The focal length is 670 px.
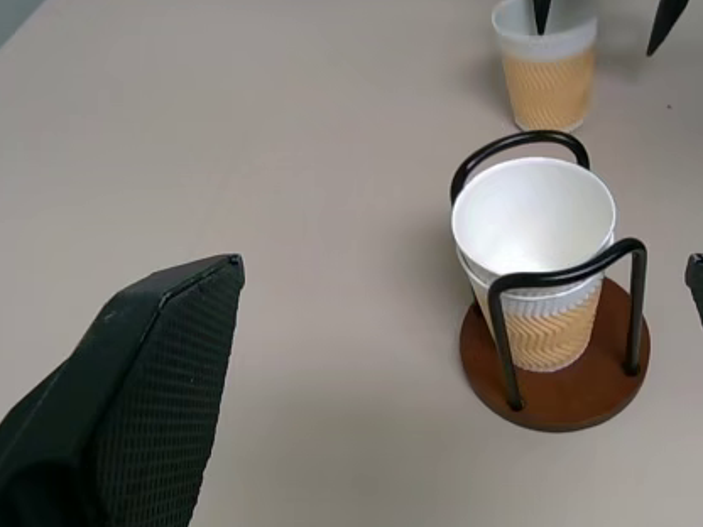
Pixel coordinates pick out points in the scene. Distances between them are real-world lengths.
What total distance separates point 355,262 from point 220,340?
1.138ft

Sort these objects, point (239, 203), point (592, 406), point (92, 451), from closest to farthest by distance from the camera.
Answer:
point (92, 451), point (592, 406), point (239, 203)

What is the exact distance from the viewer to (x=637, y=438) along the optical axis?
0.331 metres

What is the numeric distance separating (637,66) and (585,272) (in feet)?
0.977

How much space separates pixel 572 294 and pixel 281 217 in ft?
0.842

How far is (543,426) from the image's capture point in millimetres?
339

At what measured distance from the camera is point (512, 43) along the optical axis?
1.368 ft

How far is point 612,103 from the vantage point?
47.1 centimetres

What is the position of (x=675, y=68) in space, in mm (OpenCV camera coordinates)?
(242, -146, 475)

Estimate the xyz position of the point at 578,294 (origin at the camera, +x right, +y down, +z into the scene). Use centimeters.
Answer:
(9.9, 1.4, 28.6)

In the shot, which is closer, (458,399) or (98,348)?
(98,348)

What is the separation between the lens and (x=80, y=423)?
63 mm

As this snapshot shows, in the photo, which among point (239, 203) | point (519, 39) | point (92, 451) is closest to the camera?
point (92, 451)

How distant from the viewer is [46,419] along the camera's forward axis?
0.211ft

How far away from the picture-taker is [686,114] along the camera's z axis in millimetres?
448

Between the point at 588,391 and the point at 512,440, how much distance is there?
0.047m

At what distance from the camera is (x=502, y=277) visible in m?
0.274

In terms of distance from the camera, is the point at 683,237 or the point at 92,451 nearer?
the point at 92,451

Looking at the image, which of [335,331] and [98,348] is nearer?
[98,348]

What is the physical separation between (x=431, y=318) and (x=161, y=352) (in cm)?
33.4

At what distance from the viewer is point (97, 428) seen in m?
0.063

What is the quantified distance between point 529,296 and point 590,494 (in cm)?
11.4

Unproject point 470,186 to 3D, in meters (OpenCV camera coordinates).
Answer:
(0.058, -0.037, 0.321)
